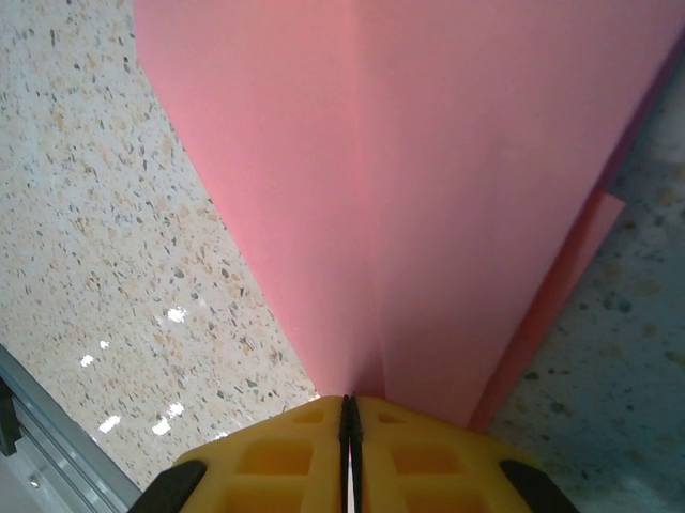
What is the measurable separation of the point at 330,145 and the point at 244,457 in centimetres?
5.3

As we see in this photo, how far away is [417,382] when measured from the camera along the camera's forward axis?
79mm

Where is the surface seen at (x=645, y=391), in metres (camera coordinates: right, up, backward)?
(0.045, -0.020, -0.062)

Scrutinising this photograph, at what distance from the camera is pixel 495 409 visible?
0.076 m

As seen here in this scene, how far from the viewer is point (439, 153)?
0.063m

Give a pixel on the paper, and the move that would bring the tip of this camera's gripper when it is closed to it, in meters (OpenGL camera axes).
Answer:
(428, 160), offset (0.012, 0.050, 0.029)

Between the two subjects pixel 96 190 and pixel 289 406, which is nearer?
pixel 289 406

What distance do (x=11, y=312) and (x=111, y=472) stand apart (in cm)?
10.2

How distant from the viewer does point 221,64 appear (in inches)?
3.21

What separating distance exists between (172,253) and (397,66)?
0.281 feet

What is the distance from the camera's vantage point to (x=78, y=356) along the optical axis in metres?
0.187

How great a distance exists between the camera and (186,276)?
11.9cm

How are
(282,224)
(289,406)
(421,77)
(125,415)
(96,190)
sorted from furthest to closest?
(125,415) > (96,190) > (289,406) > (282,224) > (421,77)

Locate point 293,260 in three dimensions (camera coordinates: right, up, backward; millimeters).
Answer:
(-10, 0, -88)

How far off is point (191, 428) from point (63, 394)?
0.117 metres

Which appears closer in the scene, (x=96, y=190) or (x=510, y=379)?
(x=510, y=379)

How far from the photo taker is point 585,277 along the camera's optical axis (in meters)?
0.062

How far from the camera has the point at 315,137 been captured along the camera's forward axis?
7.4 centimetres
